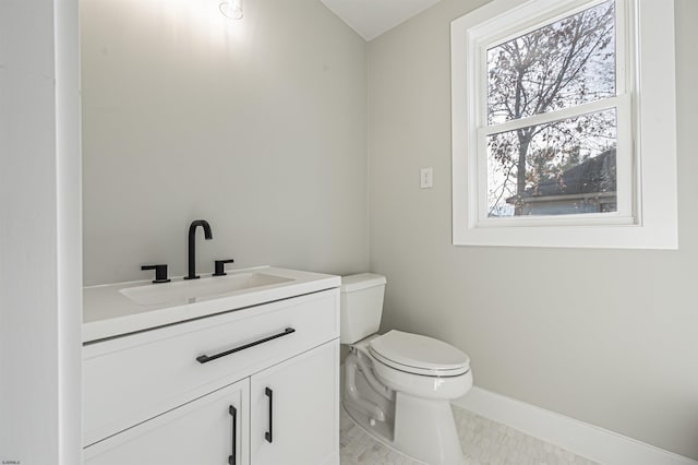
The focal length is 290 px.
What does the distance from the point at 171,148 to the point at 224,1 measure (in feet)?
2.27

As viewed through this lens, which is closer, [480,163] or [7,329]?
[7,329]

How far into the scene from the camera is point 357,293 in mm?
1533

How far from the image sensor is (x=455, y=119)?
1647 millimetres

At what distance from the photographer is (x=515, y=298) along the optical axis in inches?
58.6

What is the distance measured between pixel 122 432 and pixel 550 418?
1712mm

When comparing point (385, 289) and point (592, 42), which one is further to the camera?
point (385, 289)

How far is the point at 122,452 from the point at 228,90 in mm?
1274

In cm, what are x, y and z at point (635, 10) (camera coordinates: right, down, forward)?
(119, -92, 120)

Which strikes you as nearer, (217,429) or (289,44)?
(217,429)

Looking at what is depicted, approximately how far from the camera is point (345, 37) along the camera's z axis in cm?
187

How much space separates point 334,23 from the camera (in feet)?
5.86

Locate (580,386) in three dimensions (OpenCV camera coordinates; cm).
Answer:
(107, 71, 133)

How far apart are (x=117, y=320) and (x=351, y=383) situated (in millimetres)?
1334

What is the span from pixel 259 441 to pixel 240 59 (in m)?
1.49

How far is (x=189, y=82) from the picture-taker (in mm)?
1146

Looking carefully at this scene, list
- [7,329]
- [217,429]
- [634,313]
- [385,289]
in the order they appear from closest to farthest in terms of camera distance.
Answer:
1. [7,329]
2. [217,429]
3. [634,313]
4. [385,289]

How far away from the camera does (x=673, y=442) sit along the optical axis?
1129 mm

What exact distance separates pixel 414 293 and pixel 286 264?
843 millimetres

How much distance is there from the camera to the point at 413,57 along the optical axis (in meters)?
1.83

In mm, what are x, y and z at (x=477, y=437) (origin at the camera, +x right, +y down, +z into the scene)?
(630, 1005, 1419)

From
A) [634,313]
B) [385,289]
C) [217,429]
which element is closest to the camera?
[217,429]

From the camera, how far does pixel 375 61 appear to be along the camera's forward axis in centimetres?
203
